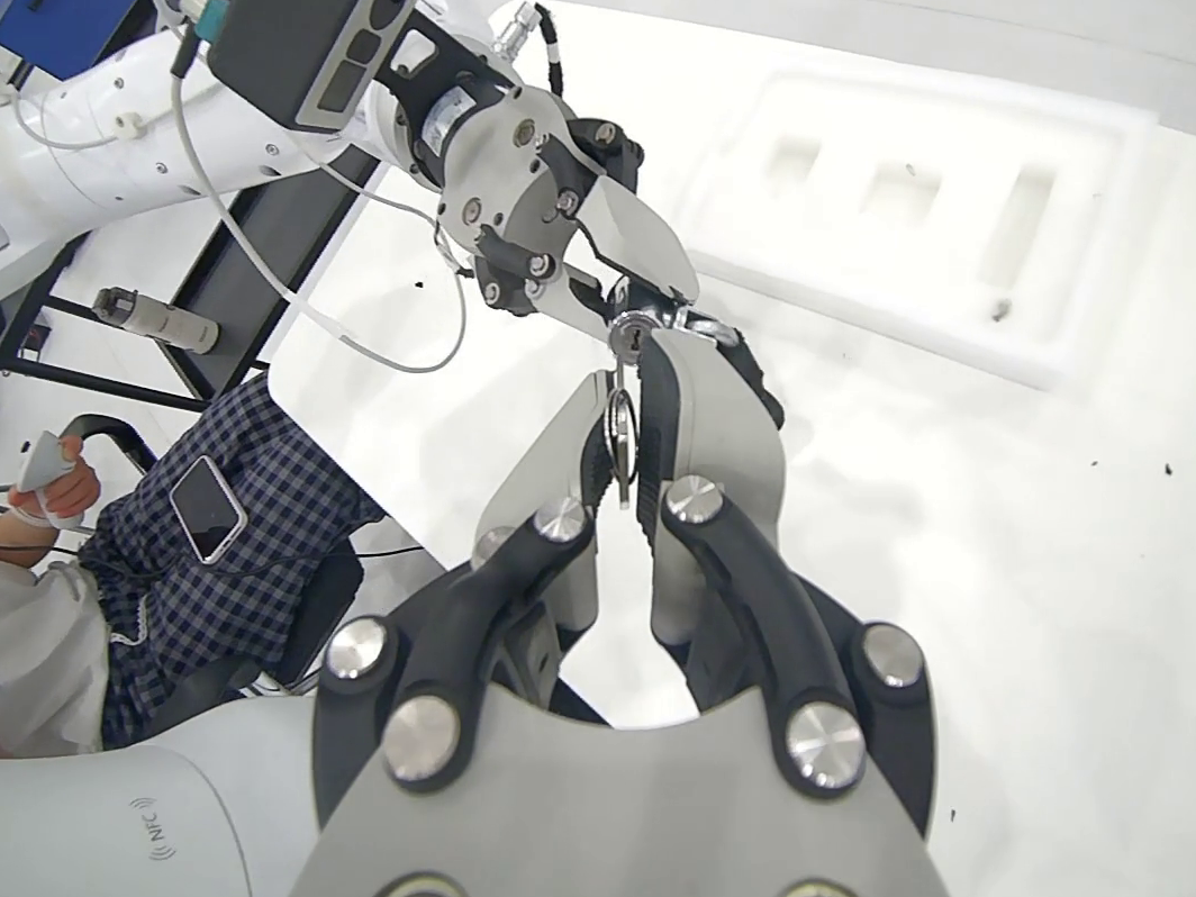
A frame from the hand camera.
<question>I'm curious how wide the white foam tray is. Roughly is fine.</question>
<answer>approx. 30 centimeters</answer>
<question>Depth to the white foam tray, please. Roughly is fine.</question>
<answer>approx. 39 centimeters</answer>
